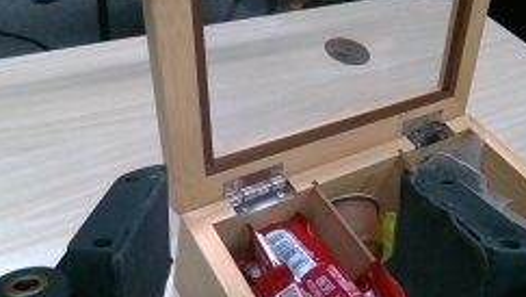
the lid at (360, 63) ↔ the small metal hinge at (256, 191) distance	10 centimeters.
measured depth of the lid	28 centimeters.
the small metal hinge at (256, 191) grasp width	2 centimeters.
